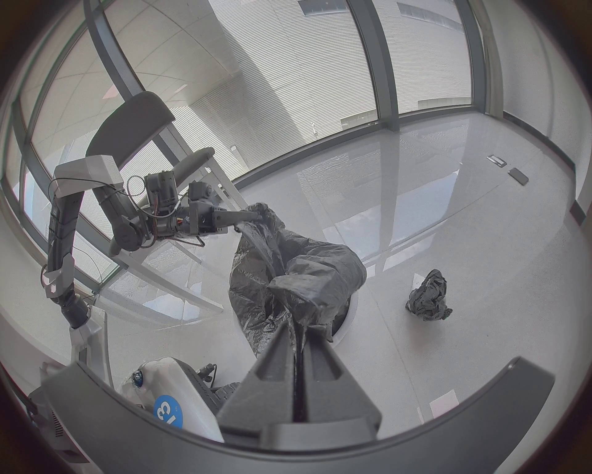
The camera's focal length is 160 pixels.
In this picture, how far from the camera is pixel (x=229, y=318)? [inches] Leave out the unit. 20.8
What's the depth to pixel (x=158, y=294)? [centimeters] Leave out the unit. 75.7
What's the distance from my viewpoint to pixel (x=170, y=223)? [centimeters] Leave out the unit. 22.3
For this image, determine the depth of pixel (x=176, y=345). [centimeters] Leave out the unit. 51.5
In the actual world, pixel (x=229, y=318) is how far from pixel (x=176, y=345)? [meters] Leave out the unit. 0.333
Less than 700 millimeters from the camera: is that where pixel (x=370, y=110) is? Nope.
